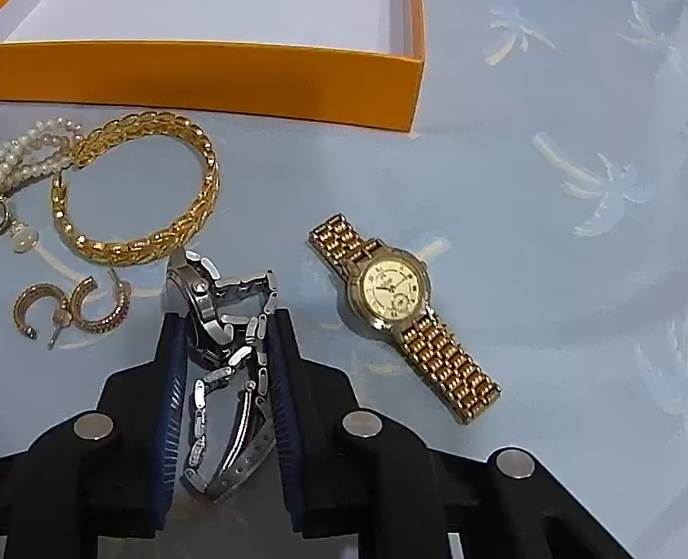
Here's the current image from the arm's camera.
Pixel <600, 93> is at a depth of 19.2 centimetres.
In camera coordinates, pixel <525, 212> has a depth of 15.9 centimetres.
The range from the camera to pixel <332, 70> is 15.0 centimetres.
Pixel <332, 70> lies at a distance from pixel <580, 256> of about 10.0 centimetres.
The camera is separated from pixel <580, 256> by 15.2 centimetres.
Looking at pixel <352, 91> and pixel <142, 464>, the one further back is pixel <352, 91>.
